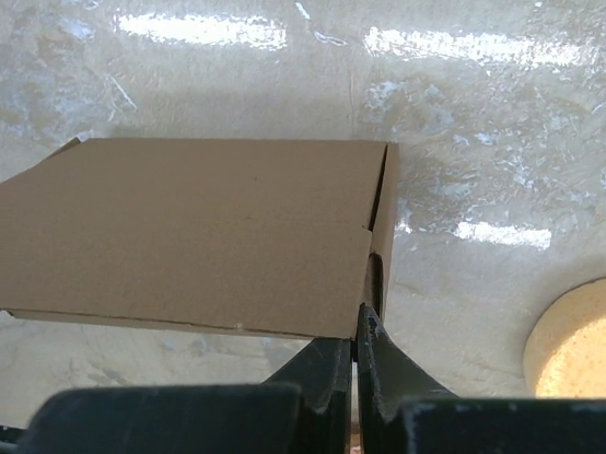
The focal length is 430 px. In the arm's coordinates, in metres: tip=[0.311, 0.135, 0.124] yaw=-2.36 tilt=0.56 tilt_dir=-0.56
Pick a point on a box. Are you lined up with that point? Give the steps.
Box: pixel (248, 237)
Spot straight below the gripper: (383, 230)
Error right in the picture ≈ -0.039 m
Error up in the picture ≈ 0.023 m
Picture right, in the arm's axes = (cos(yaw), sin(yaw)) = (cos(-2.36), sin(-2.36)) = (-0.710, -0.704)
Picture up, in the arm's axes = (-sin(yaw), cos(yaw)) = (0.704, -0.710)
Move = error right × picture right + error up × picture up = -0.039 × (-0.710, -0.704) + 0.023 × (0.704, -0.710) = (0.044, 0.011) m
New position = tip + move = (0.311, 0.135) + (0.044, 0.011) = (0.355, 0.146) m
Length of the move = √(0.044² + 0.011²) = 0.045 m
Lined up (within 0.02 m)? 0.045 ≥ 0.02, so no
